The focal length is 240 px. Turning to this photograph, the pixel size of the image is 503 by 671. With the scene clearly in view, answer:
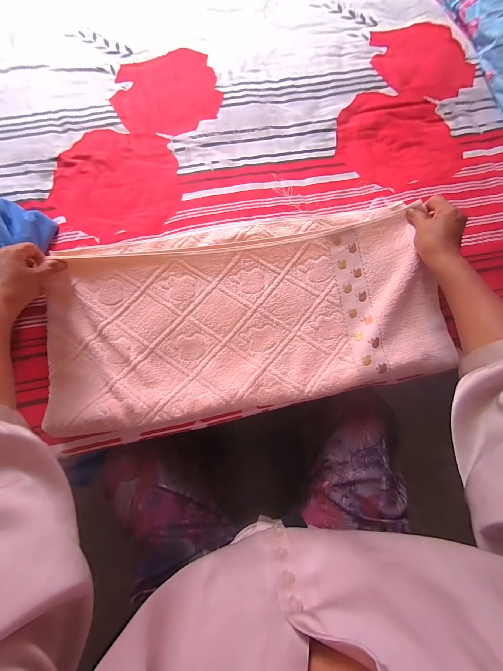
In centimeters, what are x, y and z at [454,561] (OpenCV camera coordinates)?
(17.2, 19.1, 20.7)

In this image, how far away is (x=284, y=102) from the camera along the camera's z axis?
1.795ft

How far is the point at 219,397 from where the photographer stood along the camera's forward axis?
1.313 ft

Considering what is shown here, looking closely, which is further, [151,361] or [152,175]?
[152,175]

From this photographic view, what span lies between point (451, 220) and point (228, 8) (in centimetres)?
78.8

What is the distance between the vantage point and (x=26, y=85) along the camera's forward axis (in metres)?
0.546

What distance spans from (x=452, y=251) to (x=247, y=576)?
502 millimetres

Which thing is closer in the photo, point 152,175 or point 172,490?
point 172,490

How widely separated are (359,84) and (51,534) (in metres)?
0.921

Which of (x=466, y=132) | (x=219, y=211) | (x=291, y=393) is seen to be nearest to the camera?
(x=291, y=393)

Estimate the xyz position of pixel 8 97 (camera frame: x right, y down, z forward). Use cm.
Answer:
(-53.9, -52.8, 54.3)

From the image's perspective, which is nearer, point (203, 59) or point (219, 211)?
point (219, 211)

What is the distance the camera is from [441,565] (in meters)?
0.210

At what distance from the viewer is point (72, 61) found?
571 mm

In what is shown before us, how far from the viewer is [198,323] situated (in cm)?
42.7

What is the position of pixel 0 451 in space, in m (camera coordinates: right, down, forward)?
(-0.237, 0.109, 0.231)

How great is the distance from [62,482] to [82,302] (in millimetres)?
280

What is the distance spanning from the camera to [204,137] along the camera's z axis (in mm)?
530

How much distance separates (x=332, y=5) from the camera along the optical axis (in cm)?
62.5

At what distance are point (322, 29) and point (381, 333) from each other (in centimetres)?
77.9

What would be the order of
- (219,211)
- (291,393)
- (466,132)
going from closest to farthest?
(291,393) → (219,211) → (466,132)

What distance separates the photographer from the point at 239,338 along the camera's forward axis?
1.405 feet

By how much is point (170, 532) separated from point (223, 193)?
626 mm
